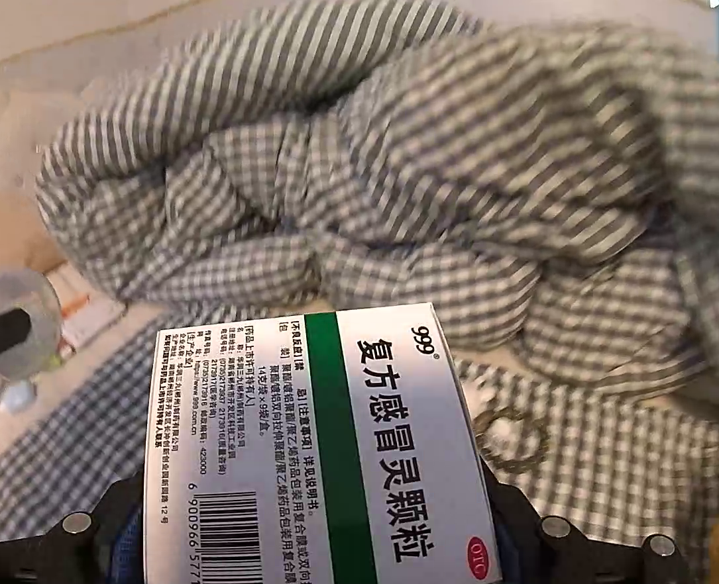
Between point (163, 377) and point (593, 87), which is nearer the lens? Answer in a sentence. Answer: Out of point (593, 87) and point (163, 377), closest to the camera is point (163, 377).
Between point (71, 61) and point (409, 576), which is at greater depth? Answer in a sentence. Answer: Seen from the camera, of point (71, 61) and point (409, 576) the further one is point (71, 61).
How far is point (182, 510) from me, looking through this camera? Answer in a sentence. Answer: Seen from the camera, point (182, 510) lies at a depth of 7.2 cm.
